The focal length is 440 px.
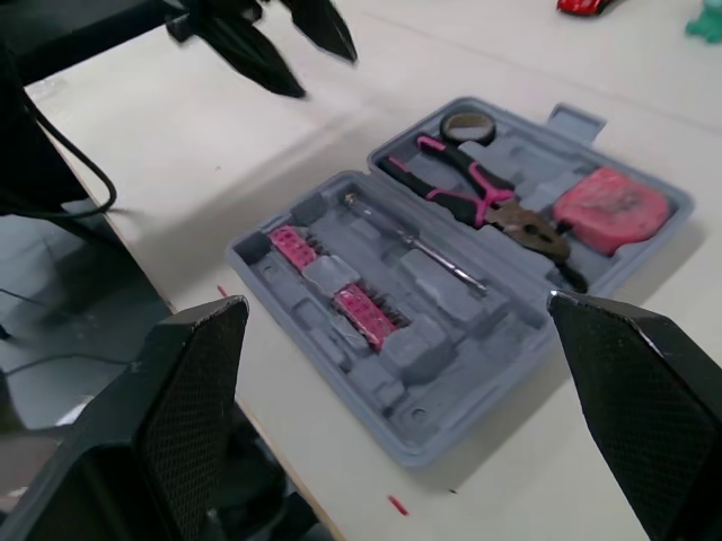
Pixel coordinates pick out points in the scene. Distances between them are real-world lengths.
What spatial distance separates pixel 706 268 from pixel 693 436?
0.25 meters

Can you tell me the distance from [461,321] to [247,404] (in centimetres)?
13.5

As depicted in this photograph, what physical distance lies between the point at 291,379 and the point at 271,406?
1.9cm

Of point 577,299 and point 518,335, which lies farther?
point 518,335

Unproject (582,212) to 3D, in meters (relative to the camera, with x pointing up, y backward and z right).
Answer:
(0.038, -0.275, 0.140)

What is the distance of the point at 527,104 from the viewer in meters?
0.39

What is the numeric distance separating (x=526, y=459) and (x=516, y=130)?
0.25m

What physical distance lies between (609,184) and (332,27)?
7.97 inches

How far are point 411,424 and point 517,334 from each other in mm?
77

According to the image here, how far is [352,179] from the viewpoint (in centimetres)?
33.8

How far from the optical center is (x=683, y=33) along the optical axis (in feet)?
1.38

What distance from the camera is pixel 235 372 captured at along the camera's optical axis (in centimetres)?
9.4

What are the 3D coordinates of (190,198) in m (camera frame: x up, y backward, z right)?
(0.066, -0.391, -0.153)

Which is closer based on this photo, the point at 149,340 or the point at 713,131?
the point at 149,340

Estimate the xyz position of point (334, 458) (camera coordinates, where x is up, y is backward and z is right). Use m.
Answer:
(-0.098, -0.232, -0.014)

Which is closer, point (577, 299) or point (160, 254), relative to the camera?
point (577, 299)

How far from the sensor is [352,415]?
0.799 ft

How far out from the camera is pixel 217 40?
0.800ft

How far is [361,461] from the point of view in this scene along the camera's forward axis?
22.9 cm

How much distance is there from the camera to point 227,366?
0.292 feet

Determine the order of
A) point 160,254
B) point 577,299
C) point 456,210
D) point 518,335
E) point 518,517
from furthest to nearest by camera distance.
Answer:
point 160,254
point 456,210
point 518,335
point 518,517
point 577,299

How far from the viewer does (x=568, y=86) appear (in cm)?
39.5

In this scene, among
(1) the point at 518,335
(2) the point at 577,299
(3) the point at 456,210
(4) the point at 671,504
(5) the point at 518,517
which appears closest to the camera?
(4) the point at 671,504
